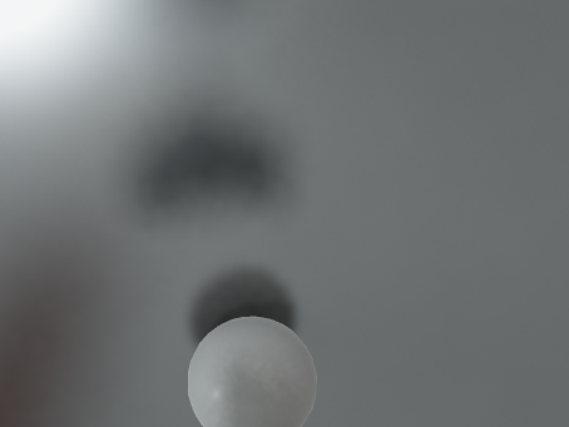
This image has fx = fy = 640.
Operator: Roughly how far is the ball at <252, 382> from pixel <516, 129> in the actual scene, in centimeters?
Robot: approximately 11.1 centimetres
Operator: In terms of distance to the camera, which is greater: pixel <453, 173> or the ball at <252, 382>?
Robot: pixel <453, 173>
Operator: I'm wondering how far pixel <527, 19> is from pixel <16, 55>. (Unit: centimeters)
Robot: approximately 14.5 centimetres
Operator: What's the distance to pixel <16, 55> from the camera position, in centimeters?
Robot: approximately 17.3 centimetres
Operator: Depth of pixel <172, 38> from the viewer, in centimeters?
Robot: approximately 17.7 centimetres
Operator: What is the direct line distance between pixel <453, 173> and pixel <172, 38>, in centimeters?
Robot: approximately 9.5 centimetres
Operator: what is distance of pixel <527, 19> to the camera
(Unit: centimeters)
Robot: approximately 18.9 centimetres
